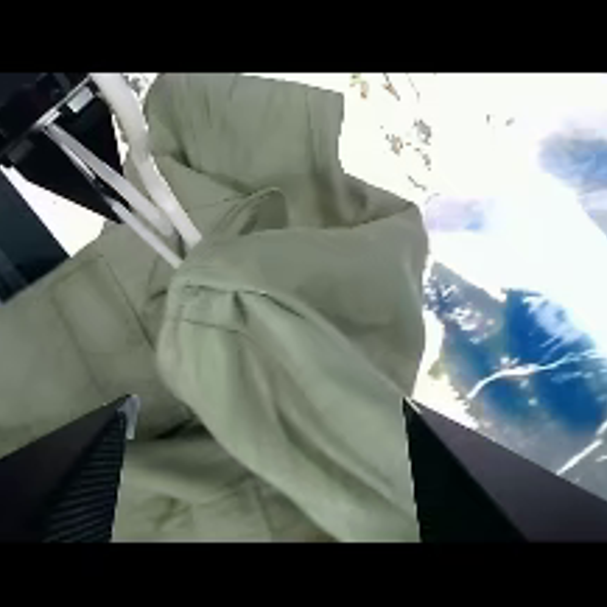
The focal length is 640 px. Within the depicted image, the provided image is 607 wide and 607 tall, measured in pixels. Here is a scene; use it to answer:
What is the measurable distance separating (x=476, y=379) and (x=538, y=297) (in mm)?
80

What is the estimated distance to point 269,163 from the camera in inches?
21.01

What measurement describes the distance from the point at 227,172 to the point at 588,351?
1.041 ft

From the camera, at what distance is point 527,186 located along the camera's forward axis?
1.746 ft

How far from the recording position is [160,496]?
0.47 meters

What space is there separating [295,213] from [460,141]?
147 mm

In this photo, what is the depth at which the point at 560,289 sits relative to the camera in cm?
51.7

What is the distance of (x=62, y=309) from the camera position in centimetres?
53.0

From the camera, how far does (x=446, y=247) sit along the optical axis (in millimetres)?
534

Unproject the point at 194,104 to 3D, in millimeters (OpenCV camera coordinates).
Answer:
(-90, -163, 533)

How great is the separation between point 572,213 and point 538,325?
0.09 metres

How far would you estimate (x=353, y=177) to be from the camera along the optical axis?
0.54 m

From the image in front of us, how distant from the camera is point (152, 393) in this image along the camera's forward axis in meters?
0.51

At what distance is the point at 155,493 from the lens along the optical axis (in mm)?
467

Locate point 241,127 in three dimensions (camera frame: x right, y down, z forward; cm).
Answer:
(-5.1, -14.5, 53.4)

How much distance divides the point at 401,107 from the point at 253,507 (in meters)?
0.34

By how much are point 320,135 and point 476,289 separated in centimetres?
17.8

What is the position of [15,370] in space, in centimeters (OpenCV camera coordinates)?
(-24.5, 5.7, 53.0)
